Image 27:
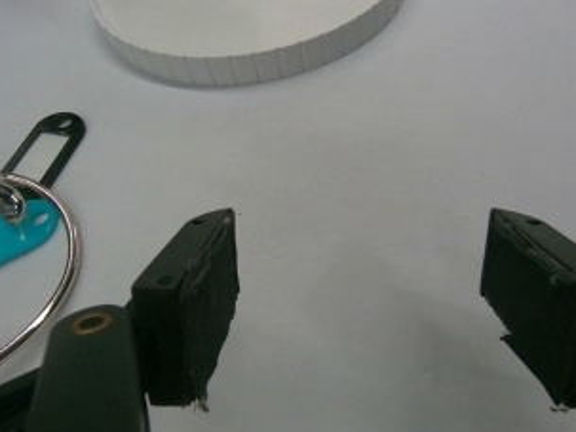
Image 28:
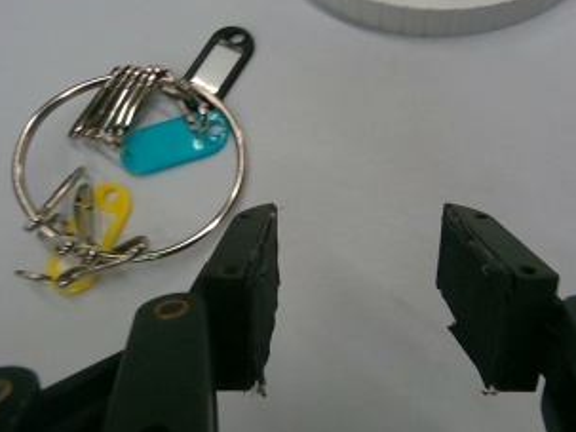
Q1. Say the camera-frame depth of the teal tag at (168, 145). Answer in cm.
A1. About 18.5 cm from the camera.

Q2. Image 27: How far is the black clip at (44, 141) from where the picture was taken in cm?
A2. Estimated at 18.7 cm.

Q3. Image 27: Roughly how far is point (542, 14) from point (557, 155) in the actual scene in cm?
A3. The distance is about 8.8 cm.

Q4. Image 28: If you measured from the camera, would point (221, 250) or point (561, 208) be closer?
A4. Point (221, 250) sits closer.

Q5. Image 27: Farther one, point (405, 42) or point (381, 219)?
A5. I think point (405, 42).

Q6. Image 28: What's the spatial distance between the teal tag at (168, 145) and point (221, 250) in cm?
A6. Close to 11.4 cm.

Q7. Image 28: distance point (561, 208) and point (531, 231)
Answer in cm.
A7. It comes to 1.5 cm.

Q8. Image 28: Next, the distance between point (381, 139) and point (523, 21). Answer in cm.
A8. Just about 8.8 cm.

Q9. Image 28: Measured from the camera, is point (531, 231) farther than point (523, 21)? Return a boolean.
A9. false

